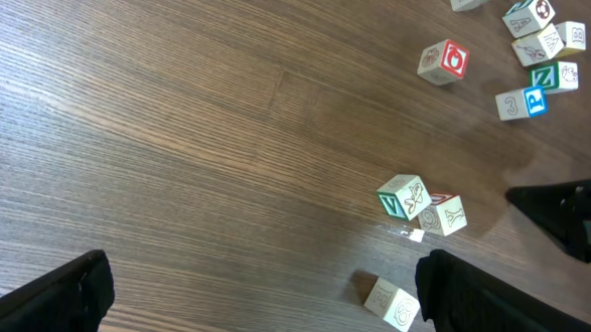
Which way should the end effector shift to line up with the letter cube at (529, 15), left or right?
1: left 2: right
2
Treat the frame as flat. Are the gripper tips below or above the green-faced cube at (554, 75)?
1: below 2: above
1
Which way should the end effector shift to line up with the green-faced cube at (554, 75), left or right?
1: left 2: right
2
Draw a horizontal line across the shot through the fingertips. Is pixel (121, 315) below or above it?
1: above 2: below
2
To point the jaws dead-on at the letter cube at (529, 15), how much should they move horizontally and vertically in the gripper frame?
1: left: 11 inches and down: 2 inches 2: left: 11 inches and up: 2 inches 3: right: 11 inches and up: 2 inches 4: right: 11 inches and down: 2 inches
3
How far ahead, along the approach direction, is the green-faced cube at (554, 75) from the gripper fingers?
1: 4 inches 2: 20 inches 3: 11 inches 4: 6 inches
3
